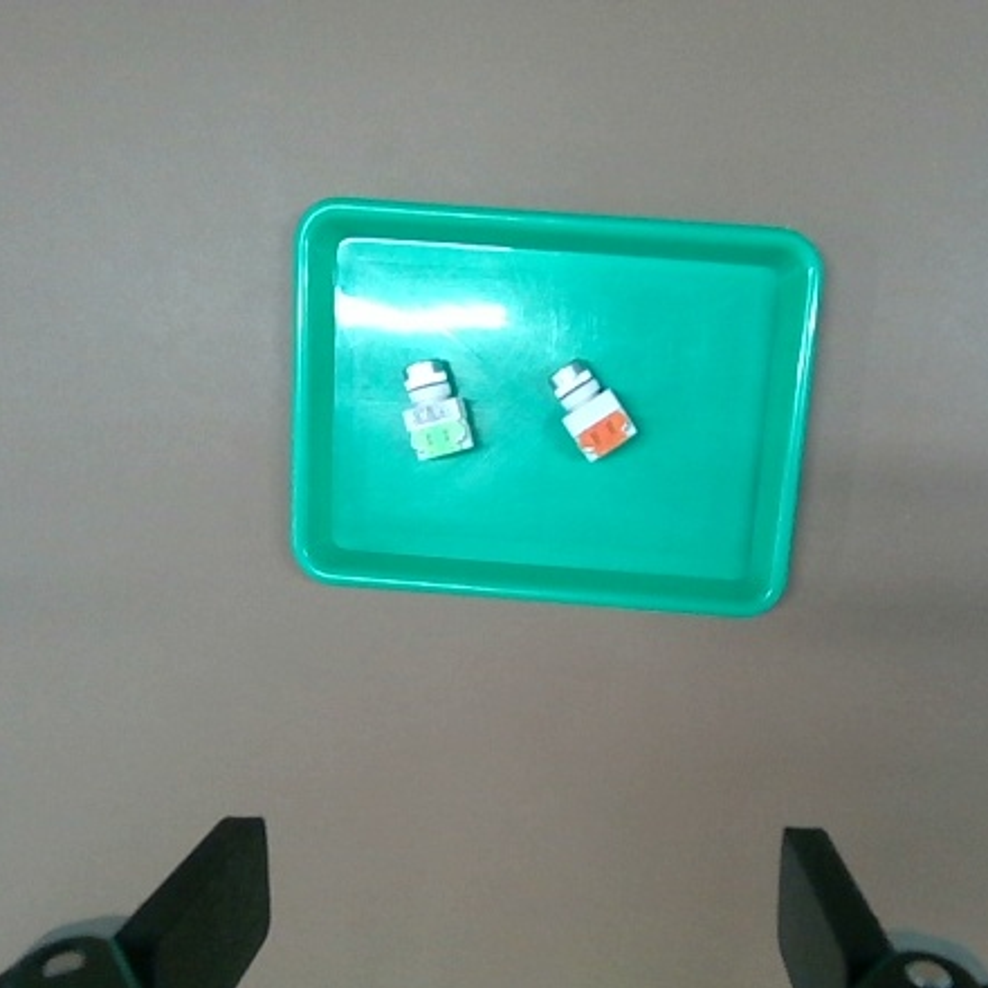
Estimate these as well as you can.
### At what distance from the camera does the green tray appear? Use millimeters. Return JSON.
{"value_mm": 580}

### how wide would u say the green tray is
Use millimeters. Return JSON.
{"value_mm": 337}

